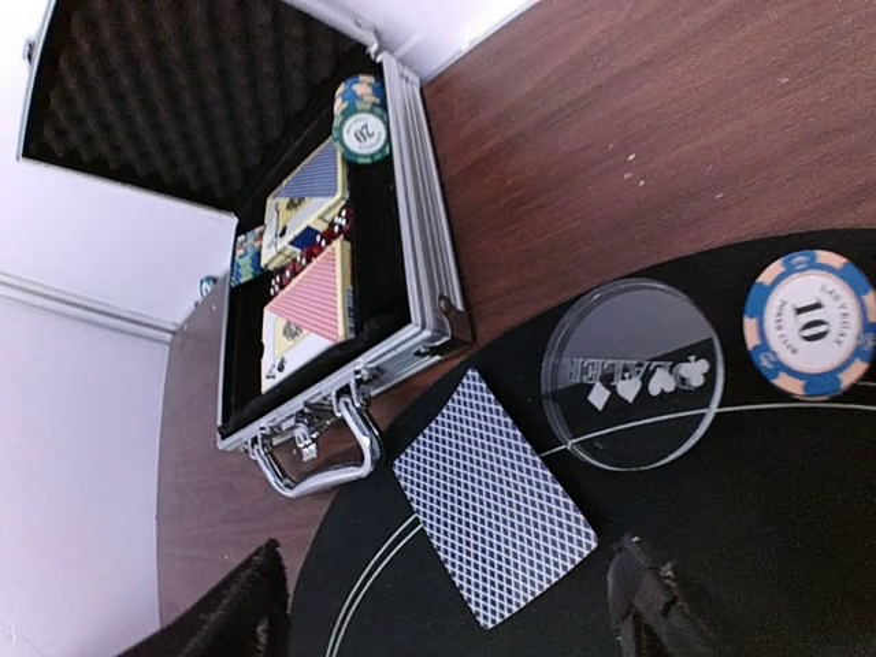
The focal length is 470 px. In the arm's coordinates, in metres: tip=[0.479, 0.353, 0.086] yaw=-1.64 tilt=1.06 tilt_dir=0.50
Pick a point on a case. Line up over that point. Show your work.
Case: at (193, 101)
Going straight down, the gripper lands at: (586, 548)
Offset right in the image ≈ -0.178 m
Offset up in the image ≈ 0.267 m
Image right, in the arm's axes = (cos(yaw), sin(yaw)) = (cos(-1.64), sin(-1.64)) = (-0.069, -0.998)
Image up, in the arm's axes = (-sin(yaw), cos(yaw)) = (0.998, -0.069)
Move = offset right · image right + offset up · image up = -0.178 · (-0.069, -0.998) + 0.267 · (0.998, -0.069) = (0.279, 0.159) m
Target = tip + move = (0.479, 0.353) + (0.279, 0.159) = (0.758, 0.512) m
Length of the move = √(0.279² + 0.159²) = 0.321 m
Lined up already (within 0.02 m)? 0.321 ≥ 0.02, so no
